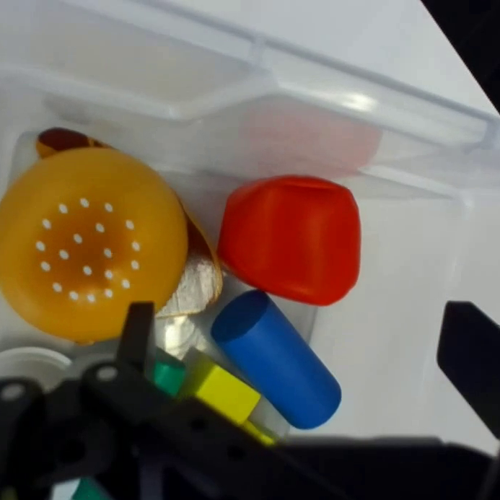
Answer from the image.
### If a robot sorting these two by position mixed up its rule and ordered them right-to-left instead of left-to-right, which comes first, the orange bun @ (84, 244) or the yellow block @ (224, 394)?
The yellow block.

### If the yellow block @ (224, 394) and the orange bun @ (84, 244) are sorted by x with reverse=False, which ends up last, the yellow block @ (224, 394) or the orange bun @ (84, 244)?
The yellow block.

